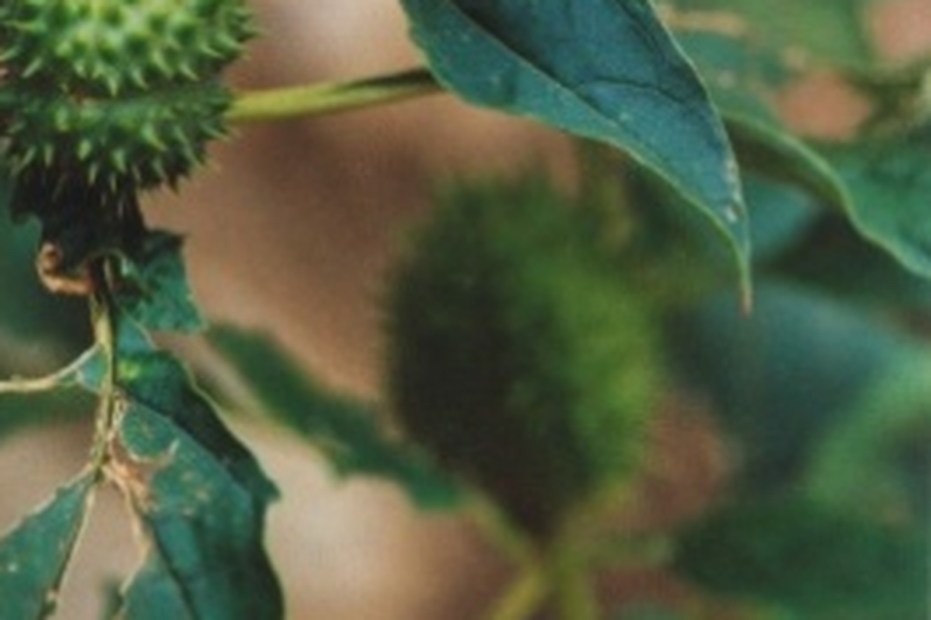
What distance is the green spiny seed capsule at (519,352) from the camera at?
The depth is 41.1 cm.
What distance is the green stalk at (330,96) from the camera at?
The depth is 32.9 cm.
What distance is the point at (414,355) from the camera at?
The depth is 42.1 cm.
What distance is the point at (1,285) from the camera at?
The depth is 44.2 cm.
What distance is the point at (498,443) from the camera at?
The depth is 41.6 cm.
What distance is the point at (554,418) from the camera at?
The depth is 41.2 cm.
